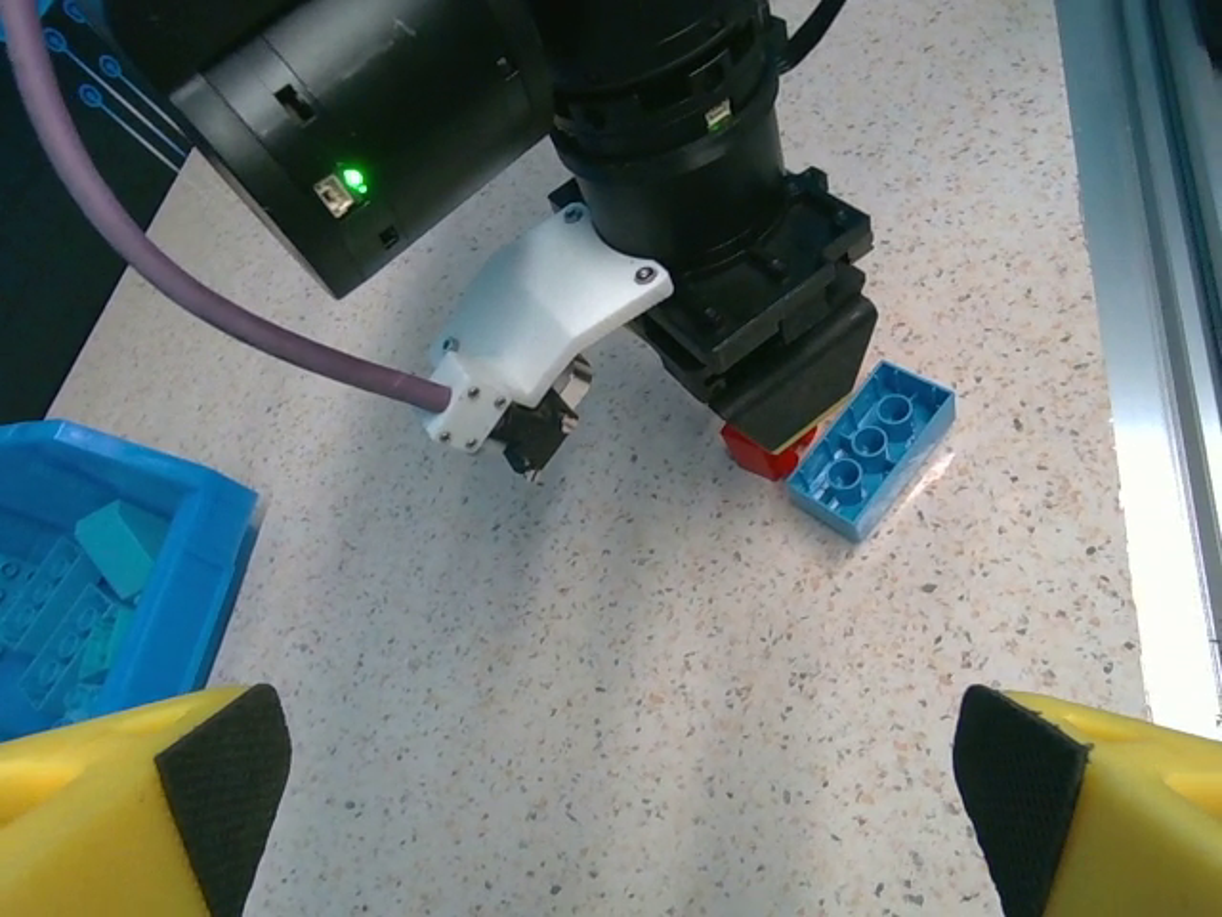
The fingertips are 192 millimetres off the table.
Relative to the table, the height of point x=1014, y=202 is 0 millimetres.
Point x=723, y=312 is 129 millimetres above the table.
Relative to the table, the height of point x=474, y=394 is 144 millimetres.
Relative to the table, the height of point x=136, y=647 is 55 millimetres.
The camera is 283 millimetres above the table.
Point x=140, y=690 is 46 millimetres above the table.
